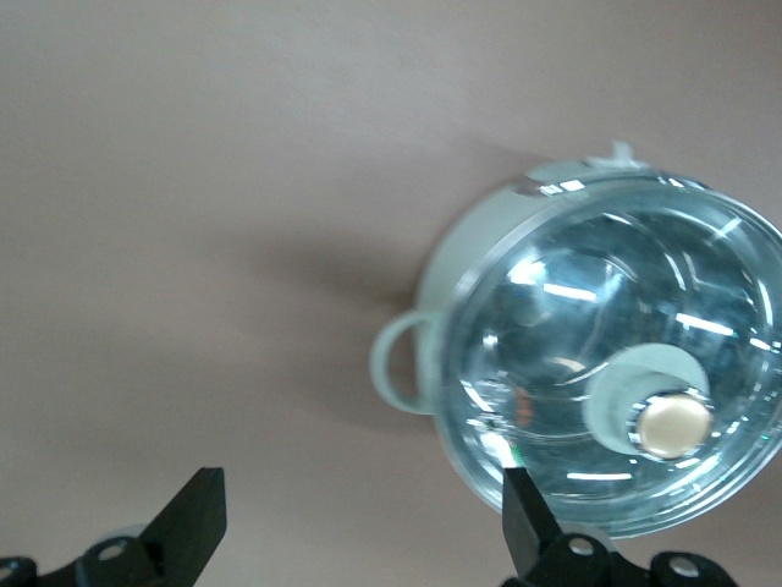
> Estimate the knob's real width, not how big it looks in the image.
4 cm
